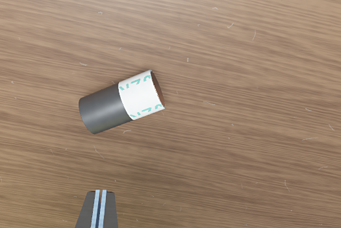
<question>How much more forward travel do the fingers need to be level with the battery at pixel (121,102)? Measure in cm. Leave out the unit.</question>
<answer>7.6</answer>
